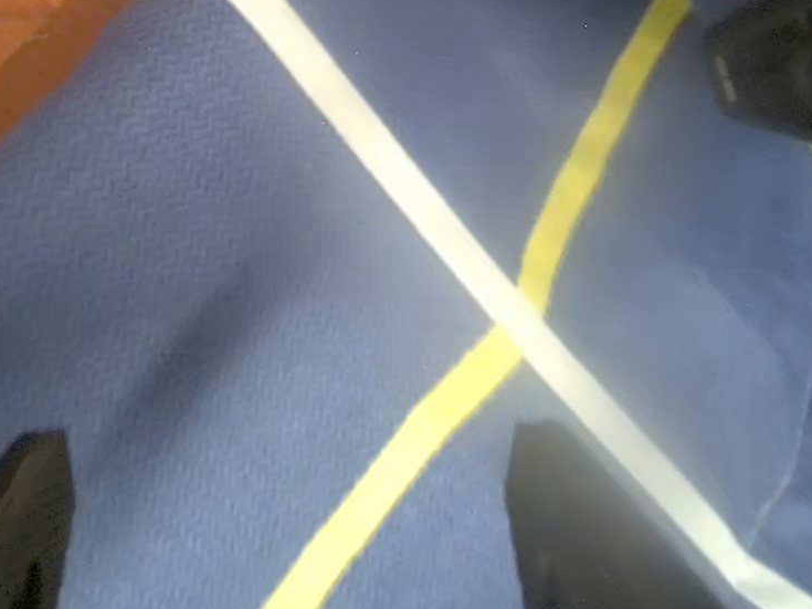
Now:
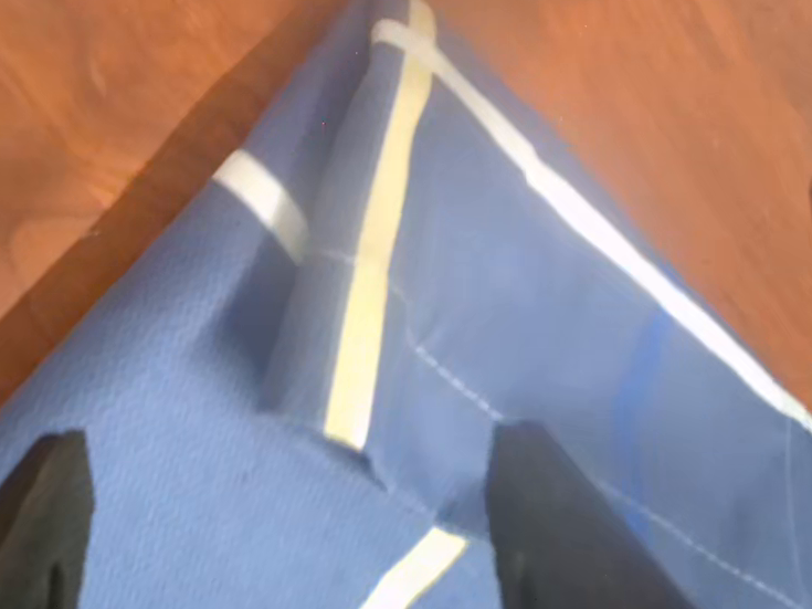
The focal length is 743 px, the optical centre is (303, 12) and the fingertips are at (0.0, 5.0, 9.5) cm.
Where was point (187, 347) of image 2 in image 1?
[136, 138]
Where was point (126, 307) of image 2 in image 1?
[69, 100]
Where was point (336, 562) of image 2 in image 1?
[352, 393]
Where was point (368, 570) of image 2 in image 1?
[392, 402]
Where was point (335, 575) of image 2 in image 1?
[351, 408]
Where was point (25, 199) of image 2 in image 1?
out of view
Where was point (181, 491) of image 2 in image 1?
[150, 309]
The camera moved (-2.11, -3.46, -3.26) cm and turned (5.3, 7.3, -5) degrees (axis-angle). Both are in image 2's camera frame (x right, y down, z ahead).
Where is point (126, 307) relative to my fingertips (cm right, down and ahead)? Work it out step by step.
In image 1: (69, 100)
Lens distortion: small
With the camera's turn undone = (69, 100) rotated by (-5.3, -7.3, 5) degrees = (-55, 151)
Shift in x = -55 - 126 = -181 px
Pixels from centre = -55 - 303 = -358 px
Depth = (focal length × move right - pixels from centre × move ahead) / shift = (743 × (-2.11) - (-358) × (-3.26)) / (-181) = (-1567.73 - 1167.08) / (-181) = -2734.81 / (-181) = 15.1 cm
Right of the camera ≈ -3.6 cm
Down from the camera ≈ 5.6 cm
From the fingertips = (right, down, depth) - fingertips = (-3.6, 5.6, 15.1) - (0.0, 5.0, 9.5) = (-3.6, 0.6, 5.6) cm
Between the fingers? no
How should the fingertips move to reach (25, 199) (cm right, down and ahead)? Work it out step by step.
In image 1: out of view, so can't triangulate
Estimated depth ≈ 16.1 cm
Right of the camera ≈ -6.0 cm
Down from the camera ≈ 3.8 cm
From the fingertips = (right, down, depth) - fingertips = (-6.0, 3.8, 16.1) - (0.0, 5.0, 9.5) = (-6.0, -1.2, 6.6) cm
Between the fingers? no
